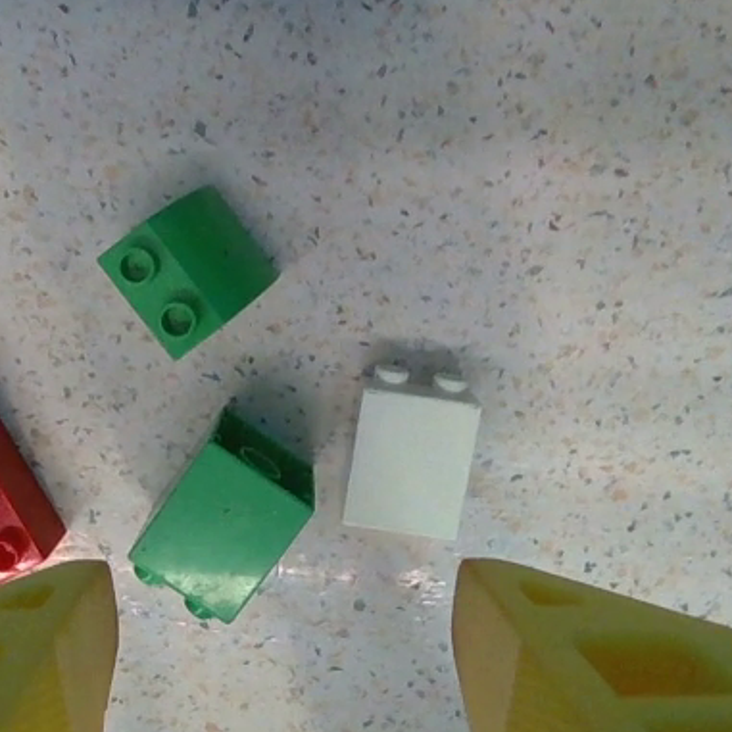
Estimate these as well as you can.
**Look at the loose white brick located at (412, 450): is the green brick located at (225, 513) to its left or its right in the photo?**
Left

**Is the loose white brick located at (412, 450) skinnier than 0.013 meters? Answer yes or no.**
No

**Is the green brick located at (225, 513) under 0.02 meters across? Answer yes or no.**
No

